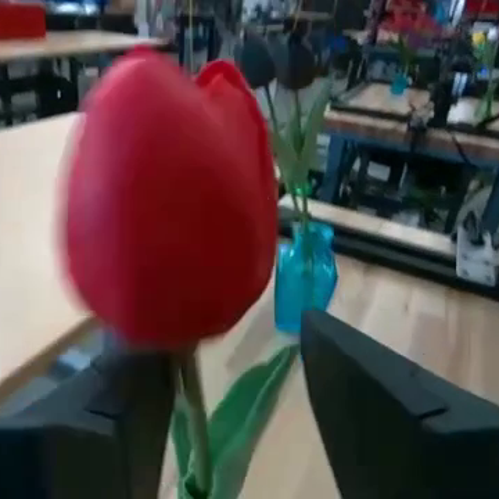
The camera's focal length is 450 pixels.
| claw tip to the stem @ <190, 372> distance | 0.7 in |
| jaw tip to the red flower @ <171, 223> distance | 1.7 in |
